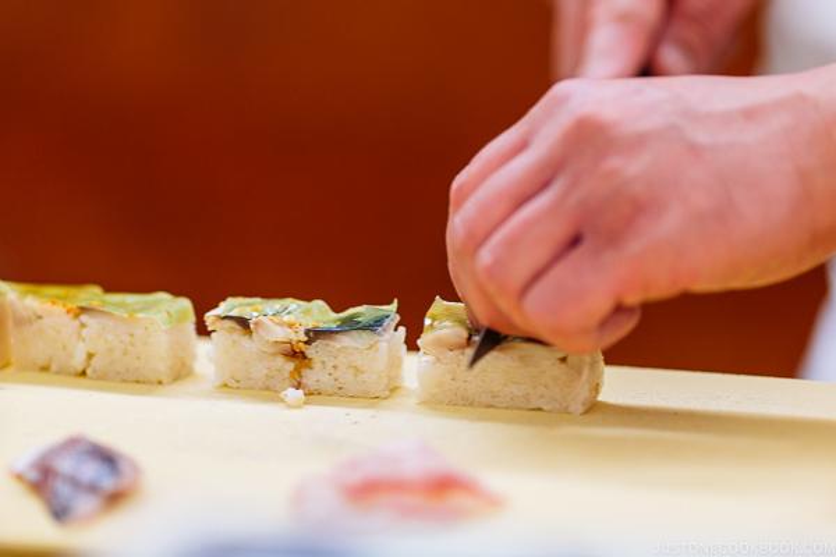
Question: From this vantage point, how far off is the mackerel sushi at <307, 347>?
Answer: About 55.7 centimeters.

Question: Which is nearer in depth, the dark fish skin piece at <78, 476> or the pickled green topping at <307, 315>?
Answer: The dark fish skin piece.

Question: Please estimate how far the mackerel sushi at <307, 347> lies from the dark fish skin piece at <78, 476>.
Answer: About 12.3 centimeters.

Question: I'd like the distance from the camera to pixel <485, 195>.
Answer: About 49.0 centimeters.

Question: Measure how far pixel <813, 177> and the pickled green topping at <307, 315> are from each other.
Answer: About 18.5 centimeters.

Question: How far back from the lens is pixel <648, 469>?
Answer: About 49.2 centimeters.

